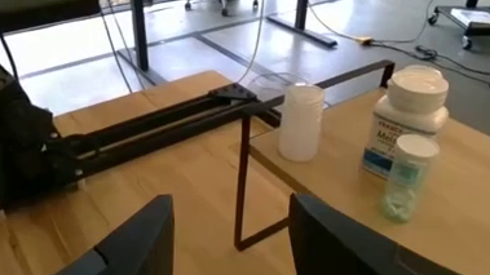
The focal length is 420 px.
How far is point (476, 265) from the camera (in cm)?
26.9
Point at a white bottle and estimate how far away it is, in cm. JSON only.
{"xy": [410, 111], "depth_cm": 30.6}
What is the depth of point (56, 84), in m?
2.62
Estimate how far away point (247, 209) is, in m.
0.52
